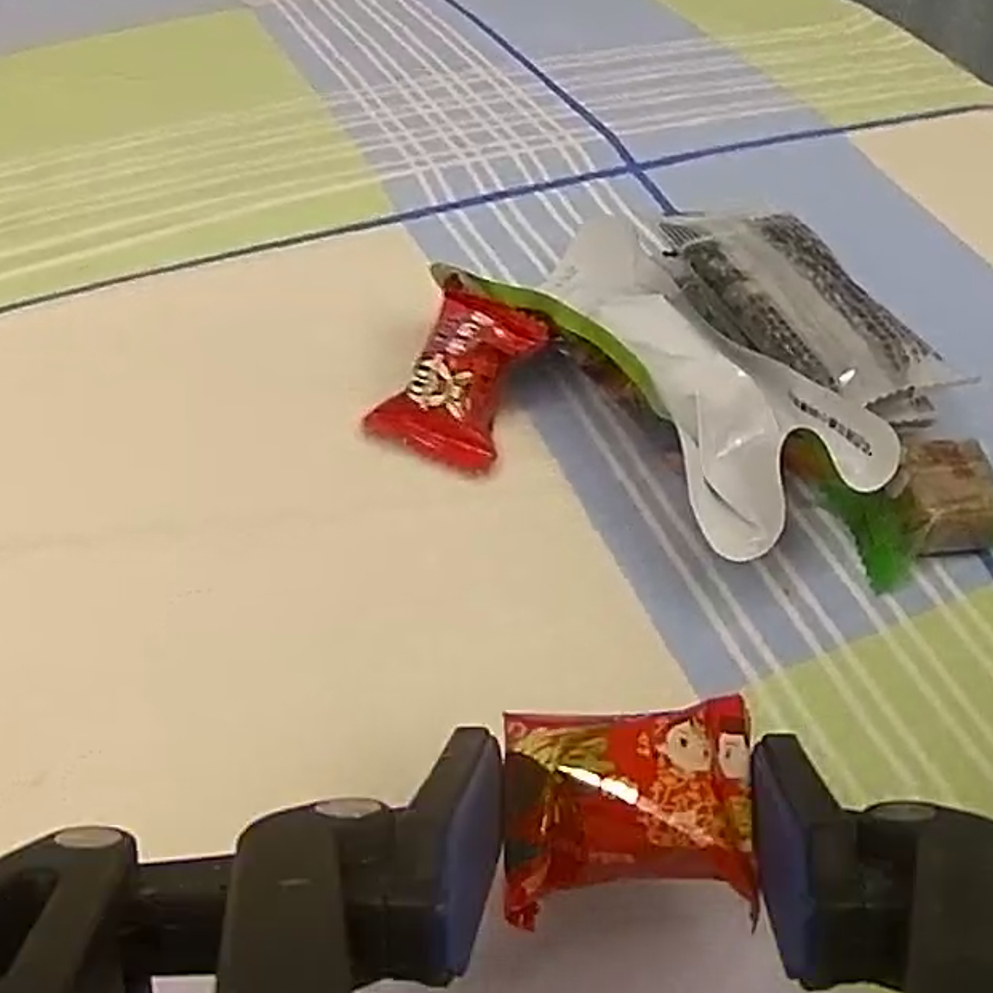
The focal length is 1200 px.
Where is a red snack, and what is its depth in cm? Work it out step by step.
Pixel: (443, 413)
Edge pixels: (422, 453), (491, 301)
Apparent size = sqrt((491 - 422)^2 + (453 - 301)^2) = 167 px
True size: about 3.6 cm
Depth = focal length * true size / apparent size = 1200 * 3.6 / 167 = 25.9 cm
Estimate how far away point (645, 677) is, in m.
0.214
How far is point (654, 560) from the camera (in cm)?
23.6
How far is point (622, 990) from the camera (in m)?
0.169
